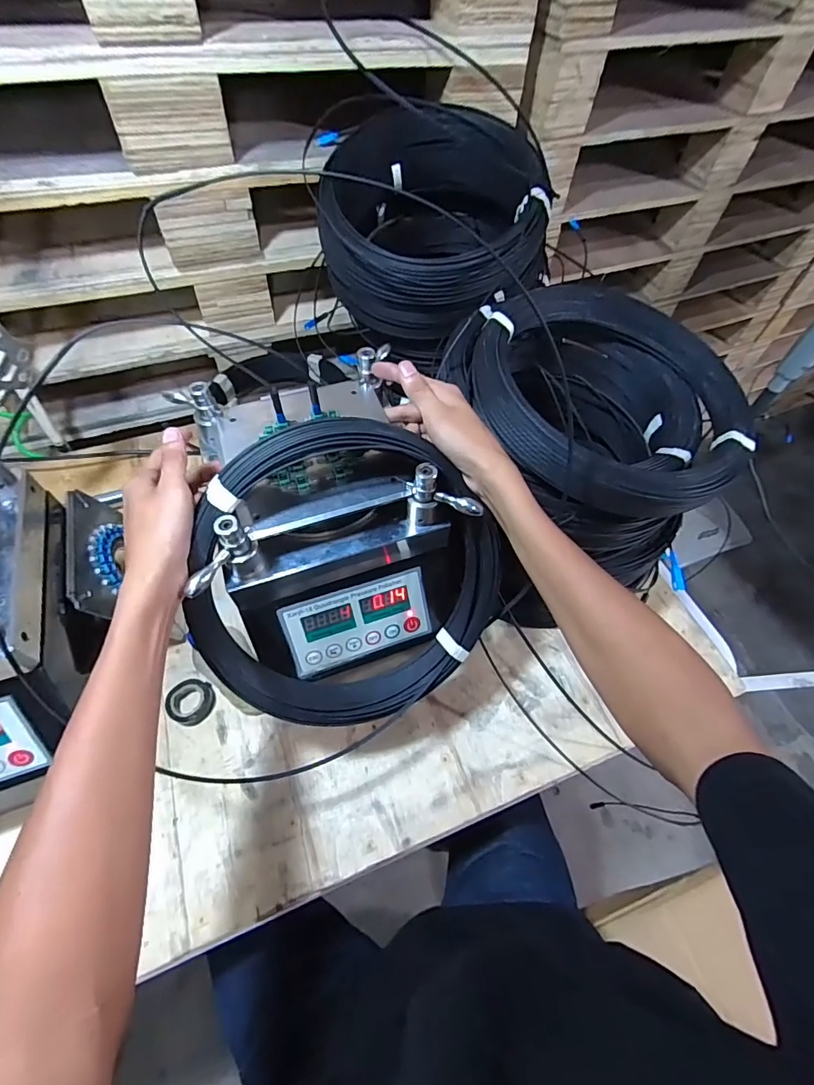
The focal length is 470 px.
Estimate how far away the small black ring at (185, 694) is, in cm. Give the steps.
Opposite edges: (164, 702), (216, 702)
Actual size ~ 6.4 cm
Size in pixels = 216 - 164 = 52 px
Depth = focal length * actual size / size in pixels = 470 * 6.4 / 52 = 57.8 cm
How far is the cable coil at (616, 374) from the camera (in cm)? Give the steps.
Opposite edges: (471, 402), (748, 402)
Actual size ~ 31.1 cm
Size in pixels = 748 - 471 = 277 px
Depth = focal length * actual size / size in pixels = 470 * 31.1 / 277 = 52.8 cm
